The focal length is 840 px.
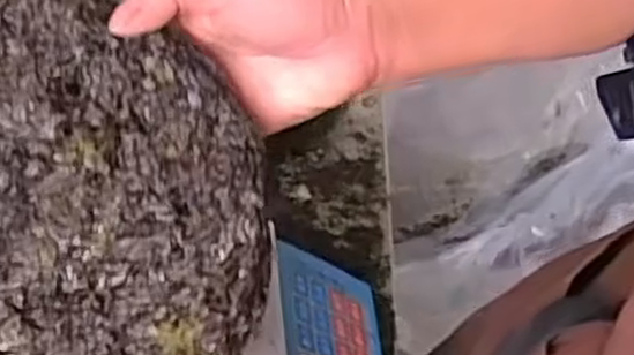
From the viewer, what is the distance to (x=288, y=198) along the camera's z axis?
74.5 cm

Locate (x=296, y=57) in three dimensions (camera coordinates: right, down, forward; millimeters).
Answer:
(-10, -50, 356)

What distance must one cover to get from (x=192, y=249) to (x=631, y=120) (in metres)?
0.184

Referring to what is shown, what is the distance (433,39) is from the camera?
0.370m

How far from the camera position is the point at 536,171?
3.582ft

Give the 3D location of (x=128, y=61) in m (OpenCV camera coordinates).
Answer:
(-0.075, -0.047, 0.330)

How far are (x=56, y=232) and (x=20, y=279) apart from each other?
26 millimetres

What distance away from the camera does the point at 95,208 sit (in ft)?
1.120

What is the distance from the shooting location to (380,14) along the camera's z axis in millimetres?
356

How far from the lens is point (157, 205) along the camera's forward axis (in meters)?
0.342

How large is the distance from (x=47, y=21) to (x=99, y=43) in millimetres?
23

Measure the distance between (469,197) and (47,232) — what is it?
113.4 cm

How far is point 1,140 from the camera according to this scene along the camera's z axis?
32.6 centimetres

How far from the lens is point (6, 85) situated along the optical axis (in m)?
0.322

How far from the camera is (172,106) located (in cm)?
33.7

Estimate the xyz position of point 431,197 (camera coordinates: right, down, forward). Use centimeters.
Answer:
(17.3, 3.3, 140.9)
